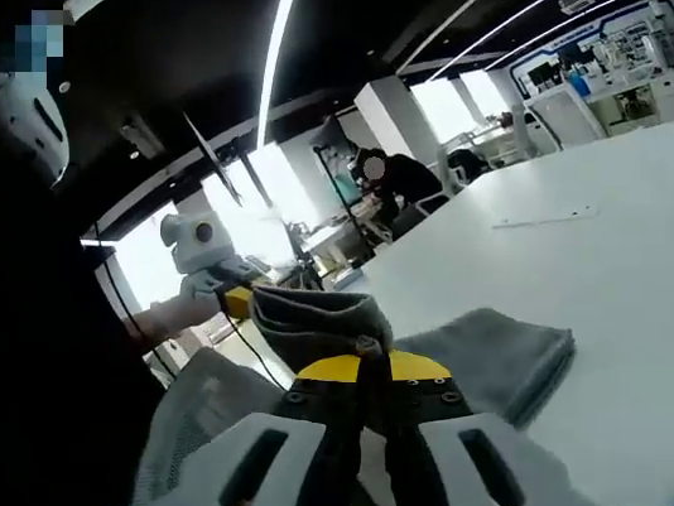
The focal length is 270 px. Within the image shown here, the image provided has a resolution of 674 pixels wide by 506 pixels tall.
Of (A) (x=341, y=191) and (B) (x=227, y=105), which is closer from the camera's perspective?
(A) (x=341, y=191)

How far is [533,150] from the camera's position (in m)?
1.70

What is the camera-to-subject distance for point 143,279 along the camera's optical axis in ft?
12.93

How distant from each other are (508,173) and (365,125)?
4647 millimetres

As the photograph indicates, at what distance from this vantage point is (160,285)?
4.06 meters

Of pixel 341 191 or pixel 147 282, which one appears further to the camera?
pixel 147 282

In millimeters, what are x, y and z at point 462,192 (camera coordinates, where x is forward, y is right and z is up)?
(1113, 577, 277)

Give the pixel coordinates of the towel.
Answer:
(504, 353)

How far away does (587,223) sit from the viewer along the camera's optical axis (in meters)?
0.33

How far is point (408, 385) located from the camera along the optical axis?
79 millimetres

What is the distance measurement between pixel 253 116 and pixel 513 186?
4053 mm

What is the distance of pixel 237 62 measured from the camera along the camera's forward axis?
2.37m

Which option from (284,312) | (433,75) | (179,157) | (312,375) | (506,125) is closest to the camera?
(312,375)

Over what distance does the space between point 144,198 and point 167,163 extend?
86.4 centimetres

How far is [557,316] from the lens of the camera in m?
0.24

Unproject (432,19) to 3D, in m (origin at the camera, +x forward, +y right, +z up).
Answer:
(2.740, 1.369, 3.607)

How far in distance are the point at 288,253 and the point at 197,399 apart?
0.82 m

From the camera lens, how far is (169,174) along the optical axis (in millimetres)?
3591
